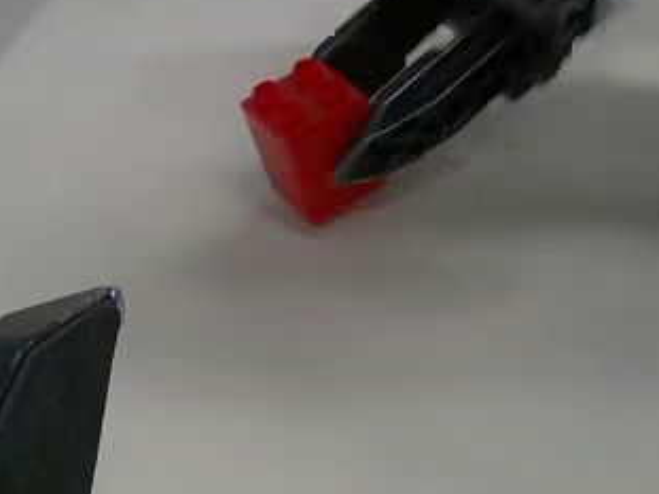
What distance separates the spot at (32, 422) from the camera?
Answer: 7 cm
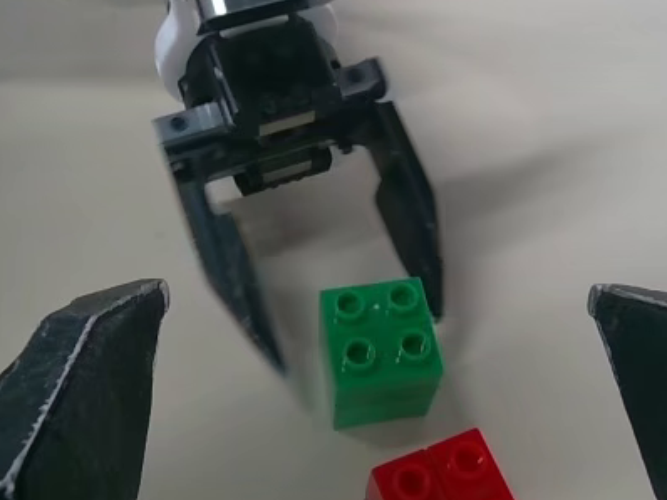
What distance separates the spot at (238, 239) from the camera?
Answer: 20 cm
